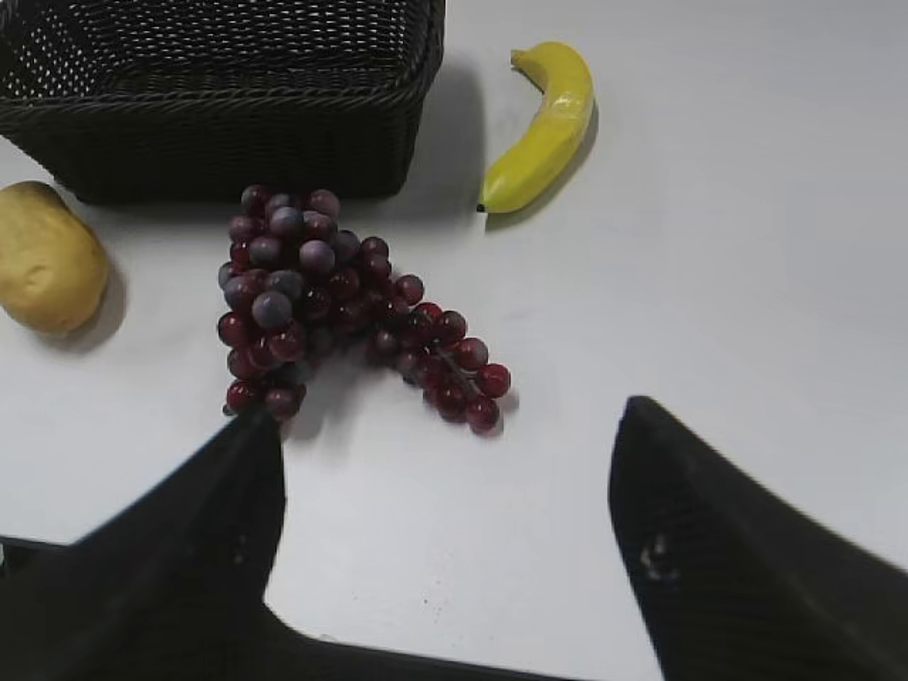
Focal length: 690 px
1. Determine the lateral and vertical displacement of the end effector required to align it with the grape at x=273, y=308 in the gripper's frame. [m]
To center the grape at x=273, y=308 on the tool axis, the gripper moves 0.081 m to the left and 0.062 m down.
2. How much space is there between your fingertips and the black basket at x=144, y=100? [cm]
Distance from the claw tips to the black basket at x=144, y=100 is estimated at 35.1 cm.
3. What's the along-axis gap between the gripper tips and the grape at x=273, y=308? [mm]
Along the tool axis, the grape at x=273, y=308 sits beyond the tool tip by 206 mm.
